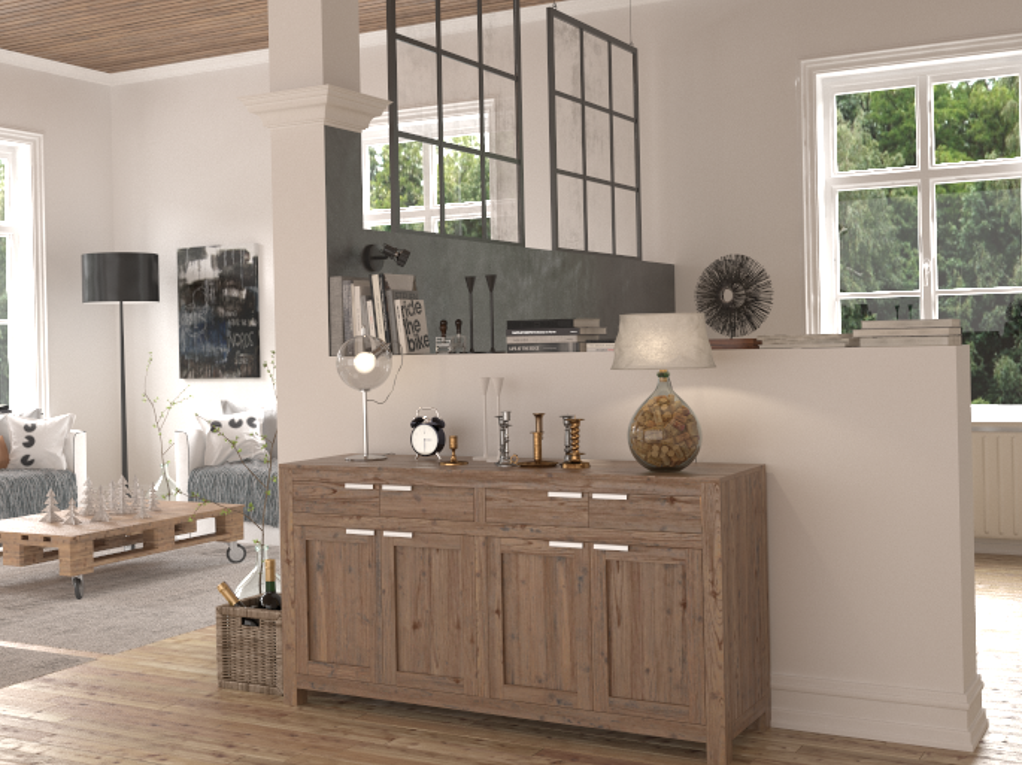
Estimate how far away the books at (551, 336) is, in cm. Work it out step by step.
Opposite edges: (507, 337), (606, 334)
Actual size ~ 31.7 cm
Size in pixels = sqrt((606 - 507)**2 + (337 - 334)**2) = 99 px
Focal length ~ 1320 px
Depth = focal length * actual size / size in pixels = 1320 * 31.7 / 99 = 422.7 cm
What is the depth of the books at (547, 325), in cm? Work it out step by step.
Opposite edges: (506, 325), (600, 323)
Actual size ~ 30.1 cm
Size in pixels = sqrt((600 - 506)**2 + (325 - 323)**2) = 94 px
Depth = focal length * actual size / size in pixels = 1320 * 30.1 / 94 = 422.7 cm
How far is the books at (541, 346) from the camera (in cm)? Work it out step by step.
Opposite edges: (506, 346), (586, 345)
Actual size ~ 25.5 cm
Size in pixels = sqrt((586 - 506)**2 + (346 - 345)**2) = 80 px
Depth = focal length * actual size / size in pixels = 1320 * 25.5 / 80 = 420.8 cm
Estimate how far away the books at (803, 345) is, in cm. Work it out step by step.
Opposite edges: (760, 344), (858, 344)
Actual size ~ 28.4 cm
Size in pixels = 858 - 760 = 98 px
Depth = focal length * actual size / size in pixels = 1320 * 28.4 / 98 = 382.5 cm
